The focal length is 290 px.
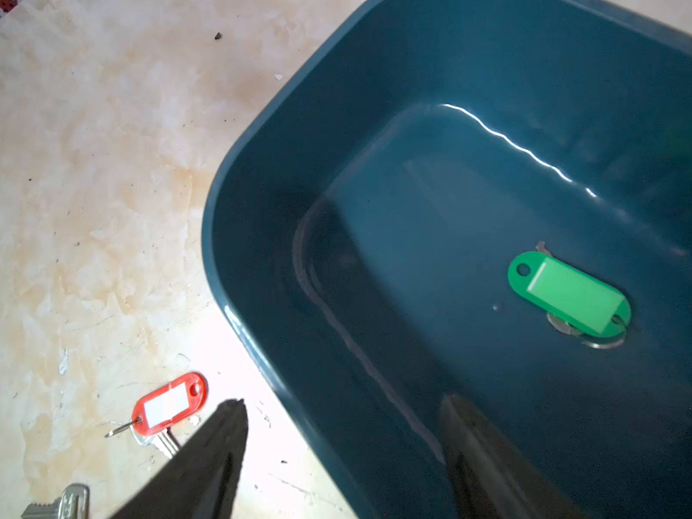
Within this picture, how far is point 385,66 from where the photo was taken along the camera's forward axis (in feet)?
0.477

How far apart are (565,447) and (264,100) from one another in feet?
0.841

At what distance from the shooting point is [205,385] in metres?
0.178

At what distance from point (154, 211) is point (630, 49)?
0.273 m

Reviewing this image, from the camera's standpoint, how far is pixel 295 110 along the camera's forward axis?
0.130 m

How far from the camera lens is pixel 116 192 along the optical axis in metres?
0.230

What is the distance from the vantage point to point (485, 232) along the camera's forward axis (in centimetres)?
15.4

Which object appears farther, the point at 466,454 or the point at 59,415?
the point at 59,415

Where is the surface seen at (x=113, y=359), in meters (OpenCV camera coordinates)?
(-0.160, 0.064, 0.197)

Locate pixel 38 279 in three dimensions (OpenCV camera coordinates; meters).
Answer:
(-0.249, 0.015, 0.230)

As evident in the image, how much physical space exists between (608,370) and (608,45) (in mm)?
122

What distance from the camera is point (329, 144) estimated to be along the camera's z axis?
158 millimetres

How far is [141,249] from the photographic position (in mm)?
211

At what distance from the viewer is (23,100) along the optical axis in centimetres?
28.8

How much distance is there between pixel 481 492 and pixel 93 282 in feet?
0.882

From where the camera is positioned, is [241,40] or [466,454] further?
[241,40]

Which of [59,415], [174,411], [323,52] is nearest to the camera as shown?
[323,52]

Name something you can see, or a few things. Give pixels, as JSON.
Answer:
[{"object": "ring", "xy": [604, 343]}]
